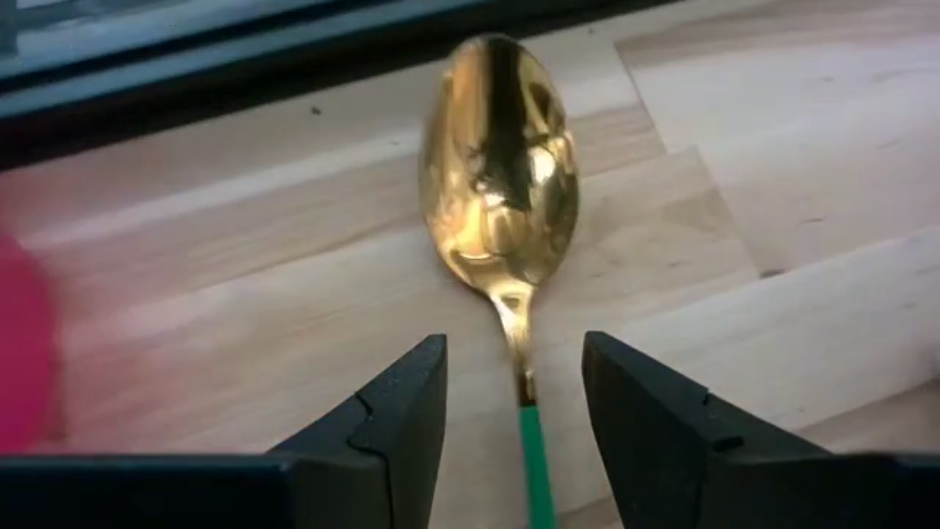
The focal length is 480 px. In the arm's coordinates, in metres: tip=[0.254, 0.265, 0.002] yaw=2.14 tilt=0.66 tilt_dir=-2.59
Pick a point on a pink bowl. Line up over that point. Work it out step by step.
Pink bowl: at (27, 338)
Where the gripper would land: (516, 355)
Gap right in the image ≈ -0.119 m
Gap up in the image ≈ 0.004 m
Image right, in the arm's axes = (cos(yaw), sin(yaw)) = (cos(2.14), sin(2.14)) = (-0.539, 0.842)
Image up, in the arm's axes = (-sin(yaw), cos(yaw)) = (-0.842, -0.539)
Move = gap right · image right + gap up · image up = -0.119 · (-0.539, 0.842) + 0.004 · (-0.842, -0.539) = (0.061, -0.102) m
Goal = tip + move = (0.254, 0.265) + (0.061, -0.102) = (0.315, 0.163) m
Length of the move = √(0.061² + (-0.102)²) = 0.119 m
Lined up before the move (within 0.02 m)? 0.119 ≥ 0.02, so no
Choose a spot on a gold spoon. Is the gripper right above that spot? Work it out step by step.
Gold spoon: at (497, 159)
Where the gripper would land: (516, 355)
Gap right in the image ≈ -0.005 m
Gap up in the image ≈ 0.046 m
Image right, in the arm's axes = (cos(yaw), sin(yaw)) = (cos(2.14), sin(2.14)) = (-0.539, 0.842)
Image up, in the arm's axes = (-sin(yaw), cos(yaw)) = (-0.842, -0.539)
Move = gap right · image right + gap up · image up = -0.005 · (-0.539, 0.842) + 0.046 · (-0.842, -0.539) = (-0.036, -0.029) m
Goal = tip + move = (0.254, 0.265) + (-0.036, -0.029) = (0.218, 0.236) m
Length of the move = √((-0.036)² + (-0.029)²) = 0.046 m
Lined up (within 0.02 m)? 0.046 ≥ 0.02, so no
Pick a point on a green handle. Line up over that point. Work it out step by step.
Green handle: at (530, 420)
Where the gripper would land: (516, 355)
Gap right in the image ≈ 0.002 m
Gap up in the image ≈ -0.015 m
Image right, in the arm's axes = (cos(yaw), sin(yaw)) = (cos(2.14), sin(2.14)) = (-0.539, 0.842)
Image up, in the arm's axes = (-sin(yaw), cos(yaw)) = (-0.842, -0.539)
Move = gap right · image right + gap up · image up = 0.002 · (-0.539, 0.842) + (-0.015) · (-0.842, -0.539) = (0.012, 0.010) m
Goal = tip + move = (0.254, 0.265) + (0.012, 0.010) = (0.266, 0.275) m
Length of the move = √(0.012² + 0.010²) = 0.016 m
Lined up before the move (within 0.02 m)? 0.016 < 0.02, so yes
